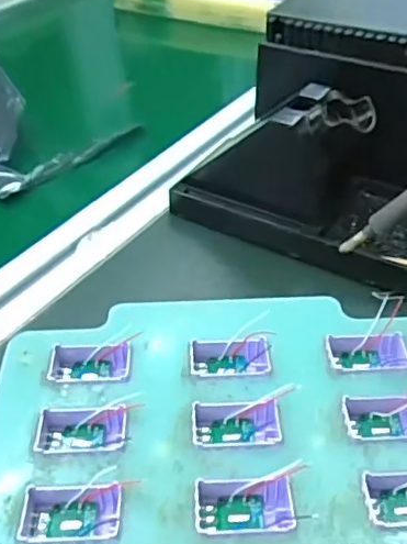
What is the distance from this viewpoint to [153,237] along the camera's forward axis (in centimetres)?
35.7

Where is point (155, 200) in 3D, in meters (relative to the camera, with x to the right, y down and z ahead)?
(-0.029, -0.043, 0.377)

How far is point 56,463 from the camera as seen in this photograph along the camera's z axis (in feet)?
0.68

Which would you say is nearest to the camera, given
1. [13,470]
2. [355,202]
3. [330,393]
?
[13,470]

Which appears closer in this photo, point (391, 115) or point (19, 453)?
point (19, 453)

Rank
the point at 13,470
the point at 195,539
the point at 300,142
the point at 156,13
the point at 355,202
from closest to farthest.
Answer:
the point at 195,539, the point at 13,470, the point at 300,142, the point at 355,202, the point at 156,13

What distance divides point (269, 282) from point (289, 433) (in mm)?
134

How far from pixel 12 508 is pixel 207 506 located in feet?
0.21

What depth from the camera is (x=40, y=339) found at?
252 mm

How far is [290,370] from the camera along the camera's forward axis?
0.24 m

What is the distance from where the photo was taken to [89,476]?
20.3 centimetres

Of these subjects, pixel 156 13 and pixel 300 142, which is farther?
pixel 156 13

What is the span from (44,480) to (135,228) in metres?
0.19

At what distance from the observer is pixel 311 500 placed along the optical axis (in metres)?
0.20

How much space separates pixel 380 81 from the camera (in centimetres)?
34.2

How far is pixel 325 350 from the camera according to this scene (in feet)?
0.81

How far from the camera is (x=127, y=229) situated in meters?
0.37

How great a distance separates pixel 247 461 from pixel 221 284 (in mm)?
152

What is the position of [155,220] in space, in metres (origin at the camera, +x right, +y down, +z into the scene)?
(-0.028, -0.030, 0.365)

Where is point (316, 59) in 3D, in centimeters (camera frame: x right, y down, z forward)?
(6.5, -12.1, 36.3)

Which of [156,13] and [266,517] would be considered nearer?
[266,517]

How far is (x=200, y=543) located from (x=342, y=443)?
0.06 m

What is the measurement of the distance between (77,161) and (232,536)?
31.1 cm
